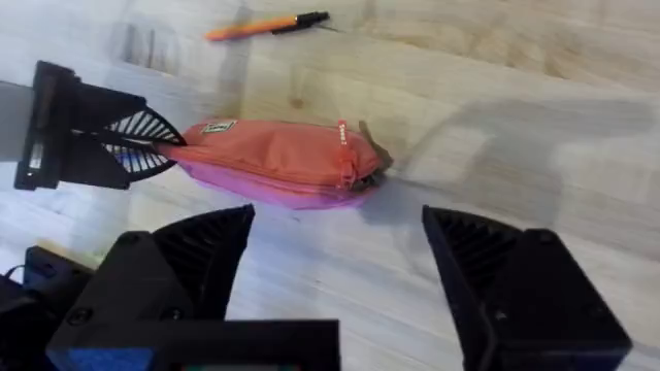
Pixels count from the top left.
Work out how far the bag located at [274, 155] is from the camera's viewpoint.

approx. 34.9 centimetres

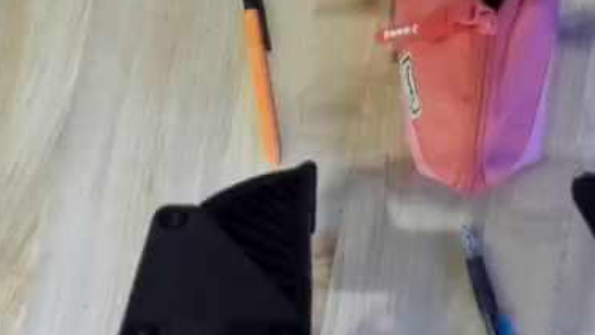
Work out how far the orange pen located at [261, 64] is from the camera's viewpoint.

approx. 40.7 centimetres

